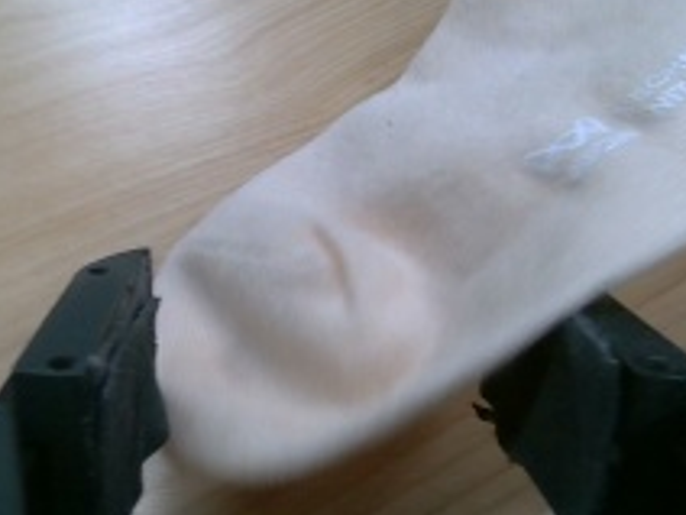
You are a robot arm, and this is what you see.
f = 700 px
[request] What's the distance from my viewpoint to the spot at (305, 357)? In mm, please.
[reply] Roughly 102 mm
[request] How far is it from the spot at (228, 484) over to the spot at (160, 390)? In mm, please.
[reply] Roughly 20 mm
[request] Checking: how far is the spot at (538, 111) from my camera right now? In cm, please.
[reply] Roughly 11.2 cm
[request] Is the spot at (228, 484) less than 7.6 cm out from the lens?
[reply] No
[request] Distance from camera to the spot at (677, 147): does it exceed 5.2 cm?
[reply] Yes
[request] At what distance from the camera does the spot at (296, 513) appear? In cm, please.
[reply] Roughly 11.3 cm
